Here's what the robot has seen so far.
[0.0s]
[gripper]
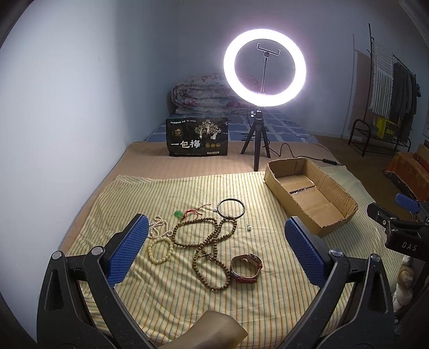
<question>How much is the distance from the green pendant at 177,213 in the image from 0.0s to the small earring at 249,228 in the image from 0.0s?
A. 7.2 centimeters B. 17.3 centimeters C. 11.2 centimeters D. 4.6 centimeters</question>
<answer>B.</answer>
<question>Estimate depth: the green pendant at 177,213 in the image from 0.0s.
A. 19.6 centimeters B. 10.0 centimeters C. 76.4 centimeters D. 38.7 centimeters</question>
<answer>D.</answer>
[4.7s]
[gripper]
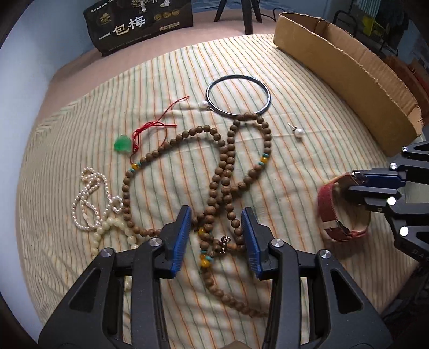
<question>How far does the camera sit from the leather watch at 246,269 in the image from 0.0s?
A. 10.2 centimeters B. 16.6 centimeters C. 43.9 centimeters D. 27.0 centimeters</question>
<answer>D.</answer>
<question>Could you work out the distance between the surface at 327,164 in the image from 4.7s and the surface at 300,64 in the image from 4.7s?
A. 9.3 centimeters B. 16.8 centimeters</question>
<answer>B.</answer>
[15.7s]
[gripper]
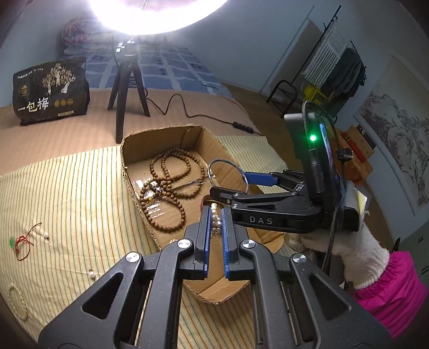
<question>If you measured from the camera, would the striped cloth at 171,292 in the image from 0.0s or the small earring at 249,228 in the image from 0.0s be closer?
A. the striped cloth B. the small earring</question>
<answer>A.</answer>
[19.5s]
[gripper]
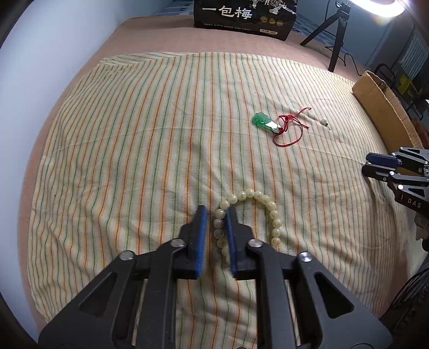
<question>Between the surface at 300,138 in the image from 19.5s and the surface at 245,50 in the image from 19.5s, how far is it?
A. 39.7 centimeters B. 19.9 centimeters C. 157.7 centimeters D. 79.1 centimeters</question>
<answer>B.</answer>
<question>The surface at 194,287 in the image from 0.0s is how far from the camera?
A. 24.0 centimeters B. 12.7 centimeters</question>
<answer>A.</answer>
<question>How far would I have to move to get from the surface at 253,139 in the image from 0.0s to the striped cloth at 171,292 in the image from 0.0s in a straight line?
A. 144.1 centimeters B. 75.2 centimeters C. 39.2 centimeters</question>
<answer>B.</answer>
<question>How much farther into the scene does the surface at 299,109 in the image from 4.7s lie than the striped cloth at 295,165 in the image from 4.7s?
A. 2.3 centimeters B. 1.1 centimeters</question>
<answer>A.</answer>
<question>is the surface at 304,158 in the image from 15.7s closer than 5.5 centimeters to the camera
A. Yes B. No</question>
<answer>B.</answer>
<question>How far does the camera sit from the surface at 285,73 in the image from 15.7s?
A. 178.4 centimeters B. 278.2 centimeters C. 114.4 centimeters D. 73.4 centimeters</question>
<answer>A.</answer>
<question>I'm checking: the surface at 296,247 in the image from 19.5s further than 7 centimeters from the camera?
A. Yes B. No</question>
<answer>A.</answer>
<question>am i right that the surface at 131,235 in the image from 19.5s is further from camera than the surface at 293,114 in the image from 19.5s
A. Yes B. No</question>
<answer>B.</answer>
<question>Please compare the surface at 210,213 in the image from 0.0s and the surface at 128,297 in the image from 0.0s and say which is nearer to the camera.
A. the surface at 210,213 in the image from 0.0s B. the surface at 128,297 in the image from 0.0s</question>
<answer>B.</answer>
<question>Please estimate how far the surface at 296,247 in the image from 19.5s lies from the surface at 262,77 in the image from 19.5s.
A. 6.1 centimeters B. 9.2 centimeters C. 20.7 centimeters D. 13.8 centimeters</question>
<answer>C.</answer>
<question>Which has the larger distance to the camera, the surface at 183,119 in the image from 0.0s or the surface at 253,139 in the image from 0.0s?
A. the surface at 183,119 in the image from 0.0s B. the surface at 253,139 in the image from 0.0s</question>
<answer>B.</answer>
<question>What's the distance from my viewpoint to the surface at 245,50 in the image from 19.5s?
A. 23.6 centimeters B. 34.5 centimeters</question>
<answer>A.</answer>
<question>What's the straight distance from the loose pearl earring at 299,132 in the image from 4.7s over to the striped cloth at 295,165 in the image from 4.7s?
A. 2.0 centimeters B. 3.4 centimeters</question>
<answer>B.</answer>
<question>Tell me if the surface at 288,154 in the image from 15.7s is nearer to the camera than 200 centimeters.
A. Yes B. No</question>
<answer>A.</answer>
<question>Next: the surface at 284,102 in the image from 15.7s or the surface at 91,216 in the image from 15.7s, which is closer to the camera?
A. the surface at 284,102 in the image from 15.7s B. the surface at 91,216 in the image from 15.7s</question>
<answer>B.</answer>
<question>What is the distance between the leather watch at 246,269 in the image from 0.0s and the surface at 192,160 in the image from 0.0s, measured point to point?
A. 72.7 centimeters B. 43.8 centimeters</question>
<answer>B.</answer>
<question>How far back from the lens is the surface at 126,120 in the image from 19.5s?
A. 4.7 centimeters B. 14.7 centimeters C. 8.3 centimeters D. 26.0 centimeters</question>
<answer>B.</answer>
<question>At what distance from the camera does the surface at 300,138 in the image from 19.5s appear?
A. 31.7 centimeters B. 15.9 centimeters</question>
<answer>B.</answer>
